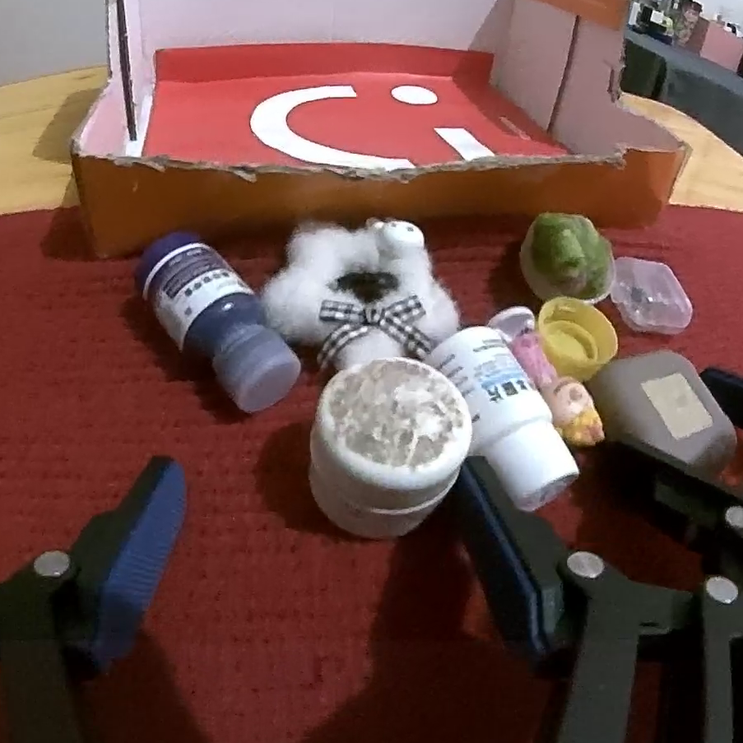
> Estimate the cap located at column 255, row 364's real width, not how big it looks in the image. A rough figure will do.
0.02 meters
> Is the purple bottle located at column 204, row 304 small enough across to fit a 0.04 meters opening? (Y/N)
Y
> Taking depth into account, what's the distance between the white plush toy located at column 355, row 294 and the cardboard box located at column 474, row 78? A rough figure will do.
0.29 meters
> What depth would a depth sensor at the camera report for the purple bottle located at column 204, row 304? A rough figure will do.
0.13 meters
